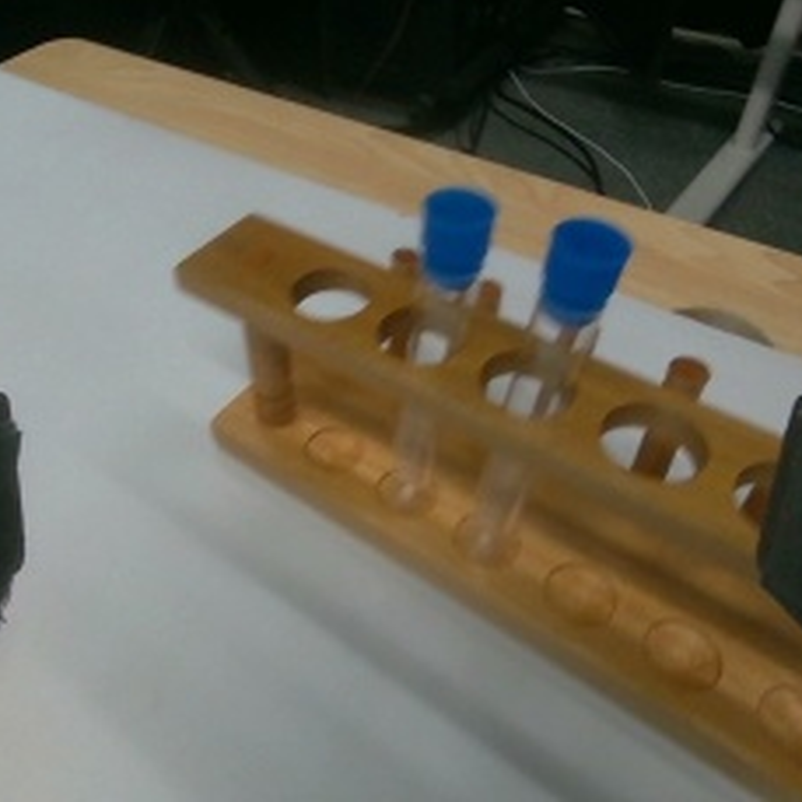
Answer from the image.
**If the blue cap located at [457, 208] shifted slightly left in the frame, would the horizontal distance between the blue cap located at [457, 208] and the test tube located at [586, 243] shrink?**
no

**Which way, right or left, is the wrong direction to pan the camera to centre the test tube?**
left

